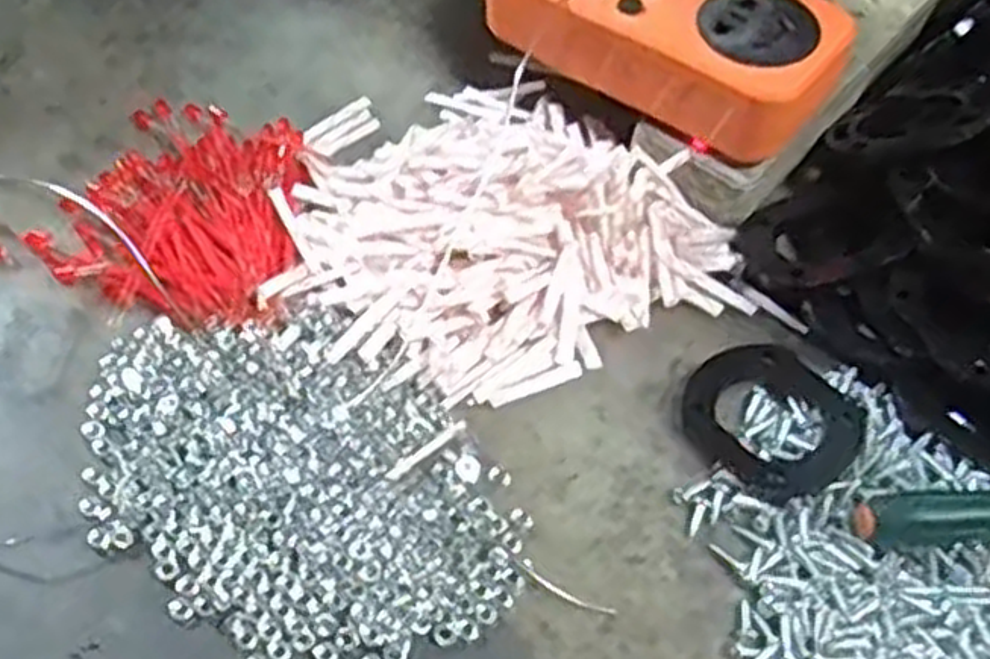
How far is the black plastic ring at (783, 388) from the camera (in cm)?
34.5
